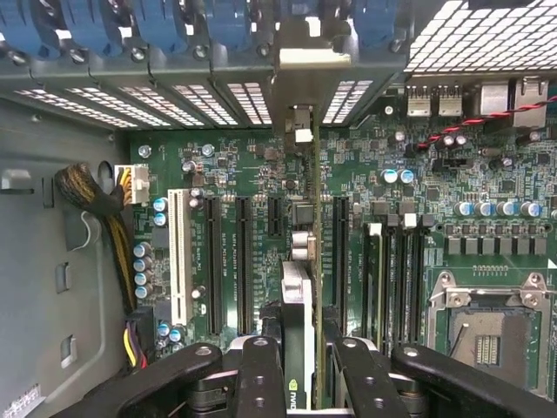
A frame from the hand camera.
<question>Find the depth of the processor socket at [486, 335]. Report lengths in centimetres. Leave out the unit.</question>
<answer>21.8</answer>
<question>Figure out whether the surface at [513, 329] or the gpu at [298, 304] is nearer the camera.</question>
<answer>gpu at [298, 304]</answer>
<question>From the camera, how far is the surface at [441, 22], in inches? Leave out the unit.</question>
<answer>4.8</answer>
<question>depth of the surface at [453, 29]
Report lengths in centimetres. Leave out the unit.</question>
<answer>12.8</answer>
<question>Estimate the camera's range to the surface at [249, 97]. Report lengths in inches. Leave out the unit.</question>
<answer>5.7</answer>
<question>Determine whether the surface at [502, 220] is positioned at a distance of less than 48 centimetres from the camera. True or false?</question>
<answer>true</answer>
